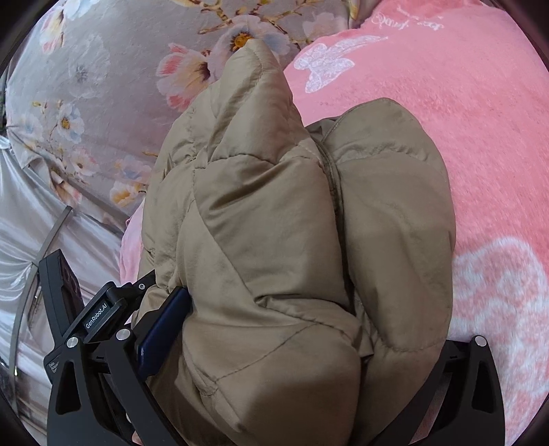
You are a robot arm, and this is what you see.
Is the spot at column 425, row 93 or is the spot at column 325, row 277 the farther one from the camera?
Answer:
the spot at column 425, row 93
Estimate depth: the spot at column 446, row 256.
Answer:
66 millimeters
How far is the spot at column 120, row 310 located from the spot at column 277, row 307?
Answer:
111 millimeters
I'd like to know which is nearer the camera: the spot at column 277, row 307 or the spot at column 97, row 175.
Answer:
the spot at column 277, row 307
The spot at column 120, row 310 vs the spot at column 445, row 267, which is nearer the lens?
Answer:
the spot at column 445, row 267
